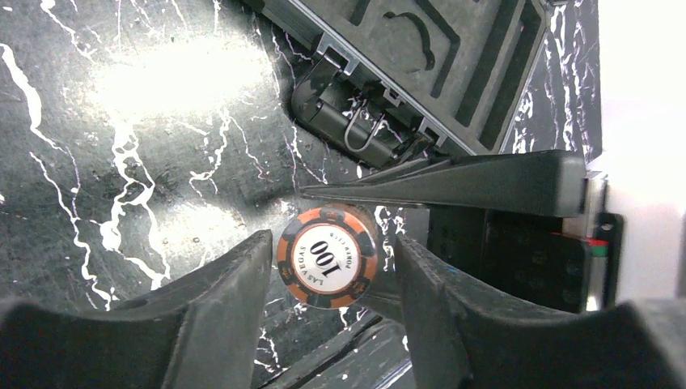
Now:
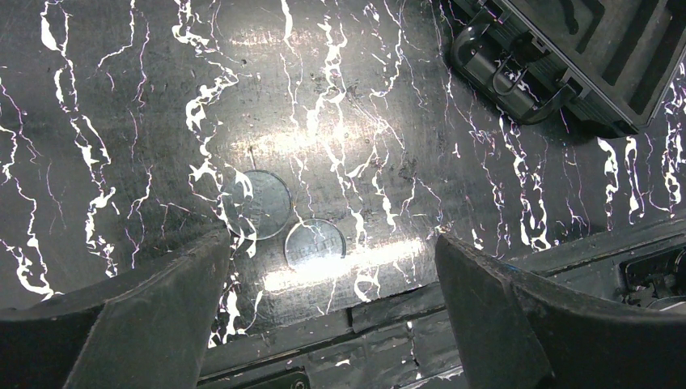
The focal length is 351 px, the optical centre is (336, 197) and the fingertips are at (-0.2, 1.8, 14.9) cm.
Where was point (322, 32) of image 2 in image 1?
[97, 106]
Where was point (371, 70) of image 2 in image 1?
[187, 147]
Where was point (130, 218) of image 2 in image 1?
out of view
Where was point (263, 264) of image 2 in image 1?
out of view
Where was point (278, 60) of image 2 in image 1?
[31, 165]
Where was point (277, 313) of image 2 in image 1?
out of view
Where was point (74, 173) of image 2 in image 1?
out of view
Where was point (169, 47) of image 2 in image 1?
out of view
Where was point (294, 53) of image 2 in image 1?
[56, 149]
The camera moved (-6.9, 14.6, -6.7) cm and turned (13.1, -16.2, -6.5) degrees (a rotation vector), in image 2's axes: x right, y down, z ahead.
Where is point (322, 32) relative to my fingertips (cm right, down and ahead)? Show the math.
Match in image 1: (97, 106)
Lens distortion: small
Without the rotation = (97, 106) rotated by (-13.1, 16.2, 6.5) degrees = (232, 178)
Parallax in y = 178 - 32 = 146 px
Pixels from centre = 178 - 197 = -19 px
Depth = (focal length * move down - pixels from centre * move ahead) / parallax = (351 * 14.6 - (-19) * (-6.7)) / 146 = (5124.6 - 127.3) / 146 = 4997.3 / 146 = 34.2 cm
Right of the camera ~ -1.4 cm
Down from the camera ~ -16.3 cm
From the fingertips = (right, down, depth) - fingertips = (-1.4, -16.3, 34.2) - (-0.2, 1.8, 14.9) = (-1.2, -18.1, 19.3) cm
Would the fingertips close on that exact spot? no
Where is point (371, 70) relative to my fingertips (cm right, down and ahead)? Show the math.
Match in image 1: (187, 147)
Lens distortion: small
Without the rotation = (187, 147) rotated by (-13.1, 16.2, 6.5) degrees = (297, 219)
Parallax in y = 219 - 70 = 149 px
Pixels from centre = 219 - 197 = 22 px
Depth = (focal length * move down - pixels from centre * move ahead) / parallax = (351 * 14.6 - 22 * (-6.7)) / 149 = (5124.6 - (-147.4)) / 149 = 5272 / 149 = 35.4 cm
Right of the camera = (x - centre x) * depth / focal length = (371 - 336) * 35.4 / 351 = 3.5 cm
Down from the camera = (y - centre y) * depth / focal length = (70 - 197) * 35.4 / 351 = -12.8 cm
From the fingertips = (right, down, depth) - fingertips = (3.5, -12.8, 35.4) - (-0.2, 1.8, 14.9) = (3.7, -14.6, 20.5) cm
Would the fingertips close on that exact spot? no
